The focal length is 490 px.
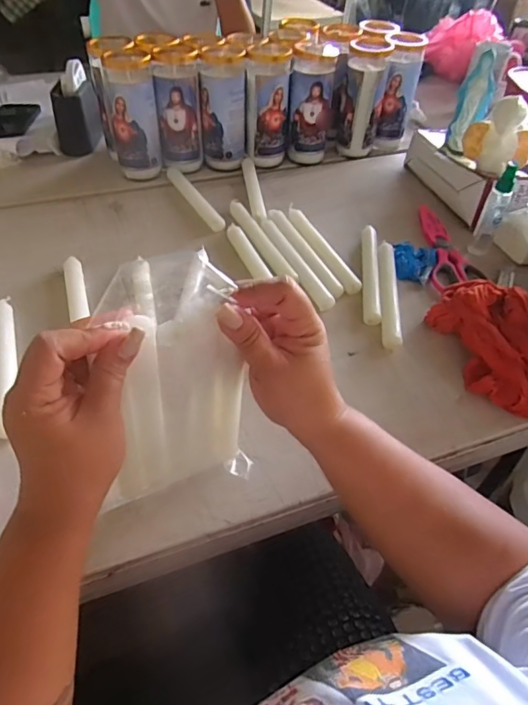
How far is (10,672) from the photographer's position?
261 mm

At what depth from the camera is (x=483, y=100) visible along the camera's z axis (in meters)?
0.802

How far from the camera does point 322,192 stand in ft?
2.701

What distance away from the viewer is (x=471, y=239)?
741 millimetres

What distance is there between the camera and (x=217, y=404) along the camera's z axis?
39.2 centimetres

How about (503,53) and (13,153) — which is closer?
(13,153)

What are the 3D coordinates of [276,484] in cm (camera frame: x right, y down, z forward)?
(1.2, 12.6, 47.2)

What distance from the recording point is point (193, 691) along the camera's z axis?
583mm

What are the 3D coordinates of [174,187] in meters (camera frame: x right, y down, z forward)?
(-0.149, -0.274, 0.808)

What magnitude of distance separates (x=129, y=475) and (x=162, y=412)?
82mm

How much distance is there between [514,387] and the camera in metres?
0.527

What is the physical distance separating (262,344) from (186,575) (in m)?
0.442

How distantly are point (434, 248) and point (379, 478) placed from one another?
48.6cm

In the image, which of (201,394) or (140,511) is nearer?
(201,394)

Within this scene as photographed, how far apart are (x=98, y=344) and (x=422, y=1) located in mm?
2136

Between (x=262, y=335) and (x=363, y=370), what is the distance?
0.912 ft

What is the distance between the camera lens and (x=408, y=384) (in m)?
0.555

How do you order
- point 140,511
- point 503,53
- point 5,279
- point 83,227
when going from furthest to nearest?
point 503,53
point 83,227
point 5,279
point 140,511

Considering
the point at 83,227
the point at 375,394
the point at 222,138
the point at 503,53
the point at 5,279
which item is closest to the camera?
the point at 375,394

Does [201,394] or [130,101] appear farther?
[130,101]

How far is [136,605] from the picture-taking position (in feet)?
2.025

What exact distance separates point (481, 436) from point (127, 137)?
681 millimetres

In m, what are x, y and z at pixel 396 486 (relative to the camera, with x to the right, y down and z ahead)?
(0.092, 0.094, 0.345)
